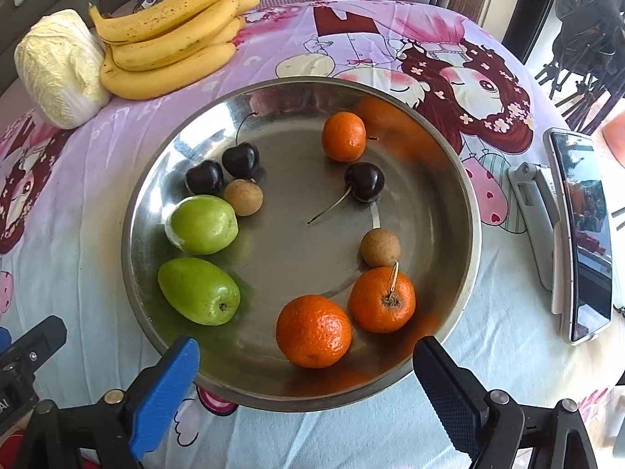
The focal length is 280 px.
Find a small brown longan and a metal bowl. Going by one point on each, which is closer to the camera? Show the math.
Small brown longan: at (381, 245), depth ≈ 16.0 cm
Metal bowl: at (279, 258), depth ≈ 18.3 cm
Compare the depths: 16.0 < 18.3
Answer: small brown longan
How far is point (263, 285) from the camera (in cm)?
17.8
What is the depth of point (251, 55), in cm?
26.0
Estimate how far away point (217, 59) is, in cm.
25.1
